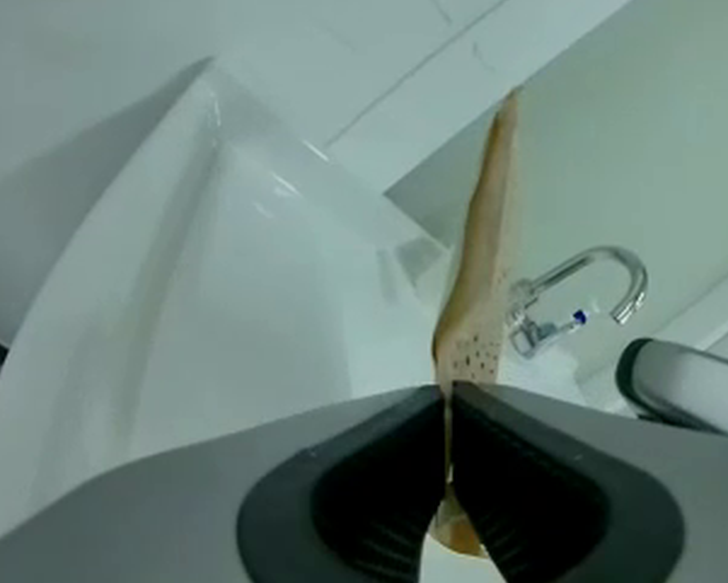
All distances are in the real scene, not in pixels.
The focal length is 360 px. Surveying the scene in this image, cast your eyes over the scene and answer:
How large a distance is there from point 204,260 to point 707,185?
116.4cm

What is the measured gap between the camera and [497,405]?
9.4 centimetres

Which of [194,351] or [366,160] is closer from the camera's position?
[194,351]

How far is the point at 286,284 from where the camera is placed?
309 millimetres

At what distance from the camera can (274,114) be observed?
33.0 cm

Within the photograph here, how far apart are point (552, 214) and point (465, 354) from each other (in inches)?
27.42

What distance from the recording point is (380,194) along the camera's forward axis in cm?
43.1

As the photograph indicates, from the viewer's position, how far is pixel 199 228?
10.03 inches

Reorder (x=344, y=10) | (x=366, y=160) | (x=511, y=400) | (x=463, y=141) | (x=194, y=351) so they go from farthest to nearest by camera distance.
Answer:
(x=463, y=141), (x=366, y=160), (x=344, y=10), (x=194, y=351), (x=511, y=400)

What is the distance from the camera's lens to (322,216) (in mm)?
404

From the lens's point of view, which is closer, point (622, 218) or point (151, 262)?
point (151, 262)

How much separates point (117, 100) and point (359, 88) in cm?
24.7

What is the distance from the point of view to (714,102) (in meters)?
0.520

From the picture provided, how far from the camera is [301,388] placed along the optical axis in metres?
0.263

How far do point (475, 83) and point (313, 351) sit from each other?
31.7 cm

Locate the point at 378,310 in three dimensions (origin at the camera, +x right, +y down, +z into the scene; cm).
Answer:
(1.5, 2.1, 39.8)

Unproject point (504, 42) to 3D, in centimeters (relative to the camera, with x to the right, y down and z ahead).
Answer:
(14.0, -26.2, 30.7)

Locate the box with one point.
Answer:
(477, 247)
